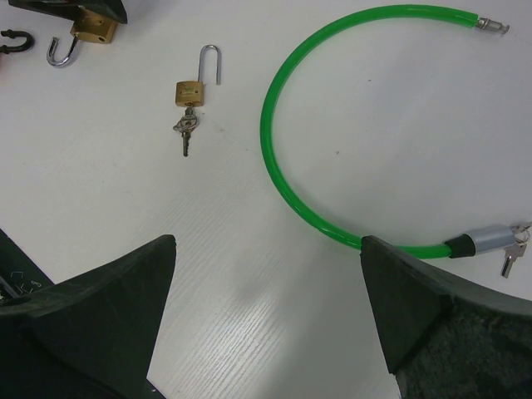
The gap from the gripper tips to the padlock near (189,91) is around 27.2 centimeters.
The gap from the gripper tips to the key near (516,251) is around 28.8 centimeters.
